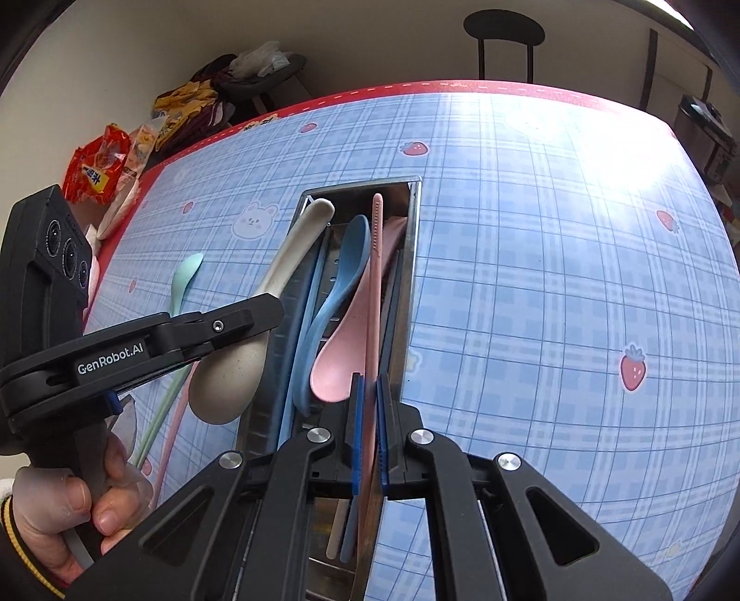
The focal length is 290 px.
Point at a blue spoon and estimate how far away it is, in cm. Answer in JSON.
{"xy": [355, 245], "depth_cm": 20.2}
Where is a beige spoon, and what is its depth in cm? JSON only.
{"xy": [225, 383], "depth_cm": 12.6}
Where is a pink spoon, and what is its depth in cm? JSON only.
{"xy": [340, 358], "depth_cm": 17.5}
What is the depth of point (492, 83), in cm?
27.3
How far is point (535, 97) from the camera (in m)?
0.24
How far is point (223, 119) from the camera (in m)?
0.69
